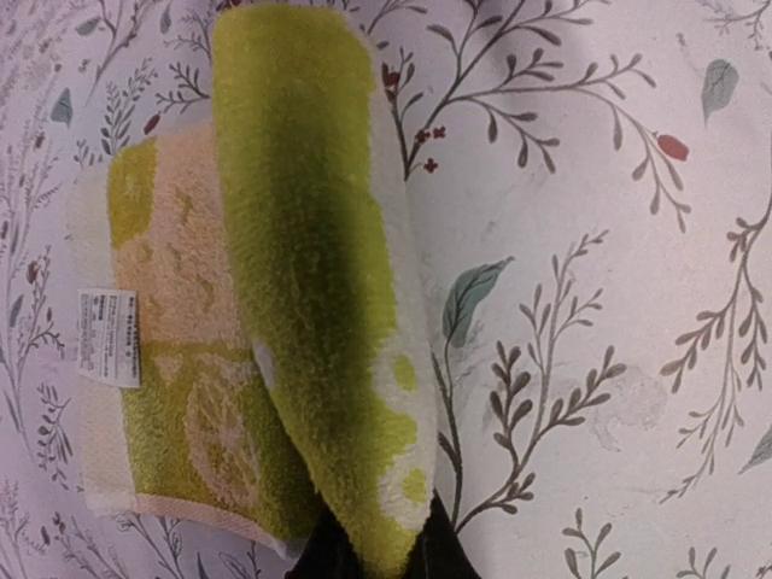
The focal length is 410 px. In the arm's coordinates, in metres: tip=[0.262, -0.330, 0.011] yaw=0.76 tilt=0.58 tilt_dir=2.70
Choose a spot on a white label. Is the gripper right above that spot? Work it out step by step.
White label: at (109, 338)
Spot straight below the gripper: (393, 476)
Offset right in the picture ≈ -0.089 m
Offset up in the picture ≈ 0.036 m
Picture right, in the arm's axes = (cos(yaw), sin(yaw)) = (cos(0.76), sin(0.76)) = (0.725, 0.689)
Picture up, in the arm's axes = (-sin(yaw), cos(yaw)) = (-0.689, 0.725)
Move = offset right * picture right + offset up * picture up = -0.089 * (0.725, 0.689) + 0.036 * (-0.689, 0.725) = (-0.089, -0.035) m
New position = tip + move = (0.262, -0.330) + (-0.089, -0.035) = (0.173, -0.365) m
Length of the move = sqrt((-0.089)^2 + (-0.035)^2) = 0.096 m
Lined up (within 0.02 m)? 0.096 >= 0.02, so no
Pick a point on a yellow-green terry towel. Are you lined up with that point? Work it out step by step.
Yellow-green terry towel: at (256, 229)
Spot straight below the gripper: (393, 476)
Offset right in the picture ≈ -0.014 m
Offset up in the picture ≈ 0.059 m
Picture right, in the arm's axes = (cos(yaw), sin(yaw)) = (cos(0.76), sin(0.76)) = (0.725, 0.689)
Picture up, in the arm's axes = (-sin(yaw), cos(yaw)) = (-0.689, 0.725)
Move = offset right * picture right + offset up * picture up = -0.014 * (0.725, 0.689) + 0.059 * (-0.689, 0.725) = (-0.051, 0.033) m
New position = tip + move = (0.262, -0.330) + (-0.051, 0.033) = (0.211, -0.297) m
Length of the move = sqrt((-0.051)^2 + 0.033^2) = 0.061 m
Lined up (within 0.02 m)? 0.061 >= 0.02, so no
